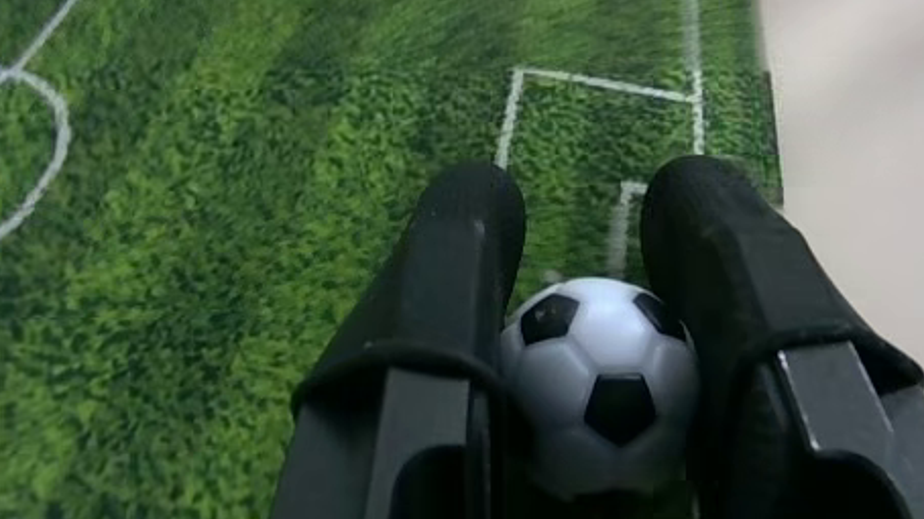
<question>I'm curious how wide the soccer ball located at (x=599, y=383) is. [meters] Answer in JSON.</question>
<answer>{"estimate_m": 0.017}</answer>
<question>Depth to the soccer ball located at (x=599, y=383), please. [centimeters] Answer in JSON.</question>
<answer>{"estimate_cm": 7.5}</answer>
